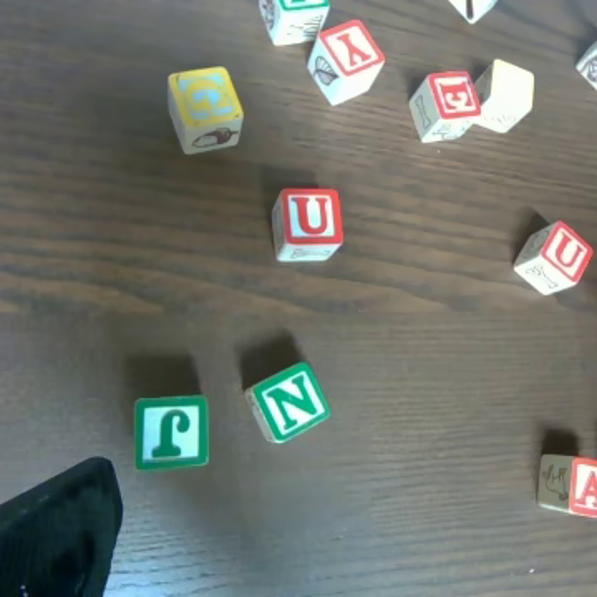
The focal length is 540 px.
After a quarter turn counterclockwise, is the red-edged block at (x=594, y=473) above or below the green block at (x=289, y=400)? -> above
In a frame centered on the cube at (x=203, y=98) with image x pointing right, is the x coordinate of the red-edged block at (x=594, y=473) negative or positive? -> positive
